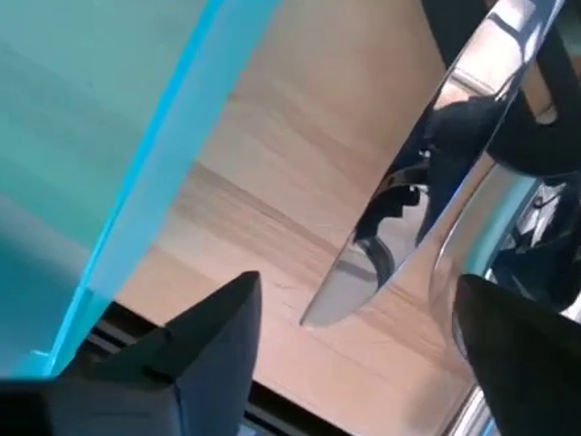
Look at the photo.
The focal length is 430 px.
Q: The spot at pixel (482,257) nearer to the lens than the spot at pixel (248,320)?
Options: Yes | No
A: No
Q: Assess if the spot at pixel (561,358) is at a larger distance from the camera than the spot at pixel (551,142).
Options: No | Yes
A: No
Q: How distant is the spot at pixel (561,358) from the spot at pixel (482,257)?
Options: 8.7 cm | 16.7 cm
A: 8.7 cm
Q: Which has more distance from the camera: the spot at pixel (559,140) or the spot at pixel (45,140)?
Options: the spot at pixel (559,140) | the spot at pixel (45,140)
A: the spot at pixel (45,140)
Q: Depth of the spot at pixel (424,369) from the viewer?
Options: 8.9 cm | 2.1 cm | 4.4 cm | 18.2 cm
A: 18.2 cm
